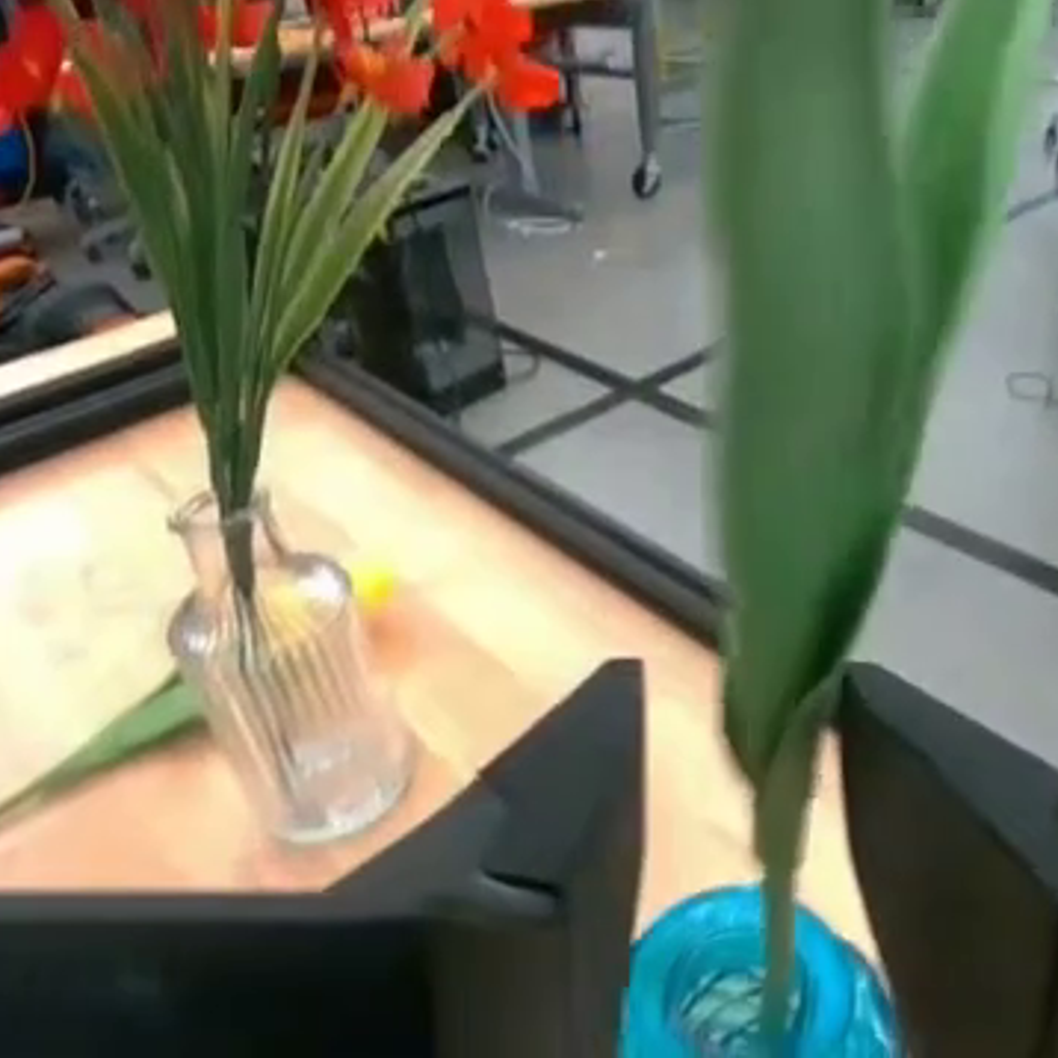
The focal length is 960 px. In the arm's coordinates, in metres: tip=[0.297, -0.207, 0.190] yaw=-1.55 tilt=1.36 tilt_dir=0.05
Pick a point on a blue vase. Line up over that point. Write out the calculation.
Blue vase: pixel (669, 1015)
Going straight down, the gripper lands at: (772, 999)
Gap right in the picture ≈ -0.016 m
Gap up in the picture ≈ 0.000 m
Picture right, in the arm's axes = (cos(yaw), sin(yaw)) = (cos(-1.55), sin(-1.55)) = (0.021, -1.000)
Picture up, in the arm's axes = (-sin(yaw), cos(yaw)) = (1.000, 0.021)
Move = gap right × picture right + gap up × picture up = -0.016 × (0.021, -1.000) + 0.000 × (1.000, 0.021) = (0.000, 0.016) m
Target = tip + move = (0.297, -0.207) + (0.000, 0.016) = (0.297, -0.191) m
Distance to move = √(0.000² + 0.016²) = 0.016 m
Lined up before the move (within 0.02 m)? 0.016 < 0.02, so yes
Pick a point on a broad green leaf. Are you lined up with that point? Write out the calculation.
Broad green leaf: pixel (164, 716)
Going straight down, the gripper lands at: (772, 999)
Gap right in the picture ≈ -0.234 m
Gap up in the picture ≈ 0.202 m
Picture right, in the arm's axes = (cos(yaw), sin(yaw)) = (cos(-1.55), sin(-1.55)) = (0.021, -1.000)
Picture up, in the arm's axes = (-sin(yaw), cos(yaw)) = (1.000, 0.021)
Move = gap right × picture right + gap up × picture up = -0.234 × (0.021, -1.000) + 0.202 × (1.000, 0.021) = (0.197, 0.238) m
Target = tip + move = (0.297, -0.207) + (0.197, 0.238) = (0.494, 0.031) m
Distance to move = √(0.197² + 0.238²) = 0.309 m
Lined up (within 0.02 m)? 0.309 ≥ 0.02, so no
